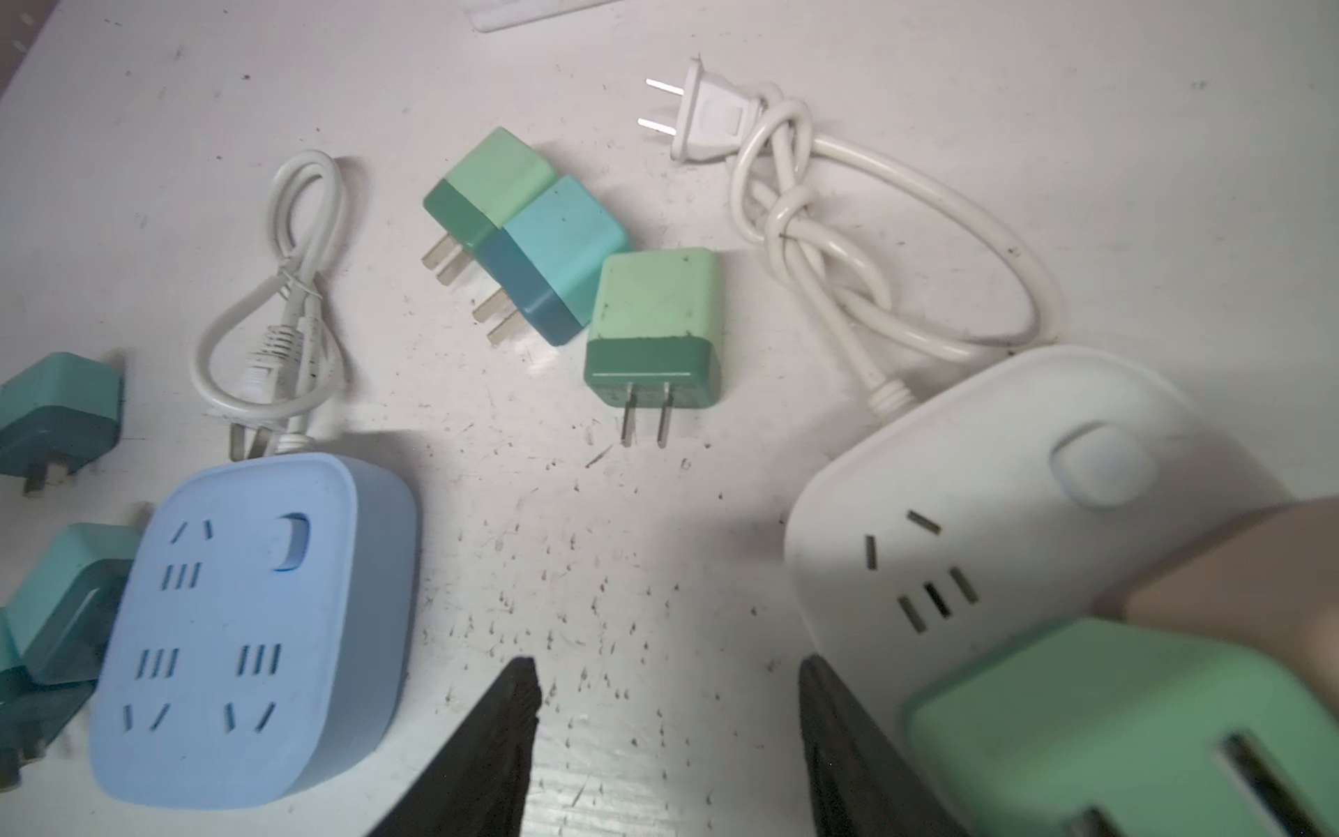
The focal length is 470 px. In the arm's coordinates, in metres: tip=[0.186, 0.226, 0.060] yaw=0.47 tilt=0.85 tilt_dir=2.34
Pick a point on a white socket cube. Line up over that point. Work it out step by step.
White socket cube: at (978, 492)
Going straight down, the gripper lands at: (714, 648)
Gap right in the image ≈ 0.068 m
Gap up in the image ≈ 0.035 m
Image right, in the arm's axes = (cos(yaw), sin(yaw)) = (cos(0.47), sin(0.47)) = (0.892, 0.453)
Image up, in the arm's axes = (-sin(yaw), cos(yaw)) = (-0.453, 0.892)
Move = gap right × image right + gap up × image up = 0.068 × (0.892, 0.453) + 0.035 × (-0.453, 0.892) = (0.045, 0.062) m
New position = tip + move = (0.186, 0.226) + (0.045, 0.062) = (0.231, 0.288) m
Length of the move = √(0.045² + 0.062²) = 0.077 m
Already lined up (within 0.02 m)? 0.077 ≥ 0.02, so no
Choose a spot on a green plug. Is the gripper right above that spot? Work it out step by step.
Green plug: at (1123, 724)
Going straight down, the gripper lands at: (714, 648)
Gap right in the image ≈ 0.066 m
Gap up in the image ≈ 0.001 m
Image right, in the arm's axes = (cos(yaw), sin(yaw)) = (cos(0.47), sin(0.47)) = (0.892, 0.453)
Image up, in the arm's axes = (-sin(yaw), cos(yaw)) = (-0.453, 0.892)
Move = gap right × image right + gap up × image up = 0.066 × (0.892, 0.453) + 0.001 × (-0.453, 0.892) = (0.058, 0.031) m
New position = tip + move = (0.186, 0.226) + (0.058, 0.031) = (0.244, 0.257) m
Length of the move = √(0.058² + 0.031²) = 0.066 m
Lined up (within 0.02 m)? 0.066 ≥ 0.02, so no
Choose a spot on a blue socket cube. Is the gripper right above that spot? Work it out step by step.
Blue socket cube: at (246, 630)
Going straight down, the gripper lands at: (714, 648)
Gap right in the image ≈ -0.141 m
Gap up in the image ≈ 0.004 m
Image right, in the arm's axes = (cos(yaw), sin(yaw)) = (cos(0.47), sin(0.47)) = (0.892, 0.453)
Image up, in the arm's axes = (-sin(yaw), cos(yaw)) = (-0.453, 0.892)
Move = gap right × image right + gap up × image up = -0.141 × (0.892, 0.453) + 0.004 × (-0.453, 0.892) = (-0.128, -0.060) m
New position = tip + move = (0.186, 0.226) + (-0.128, -0.060) = (0.058, 0.166) m
Length of the move = √((-0.128)² + (-0.060)²) = 0.141 m
Lined up (within 0.02 m)? 0.141 ≥ 0.02, so no
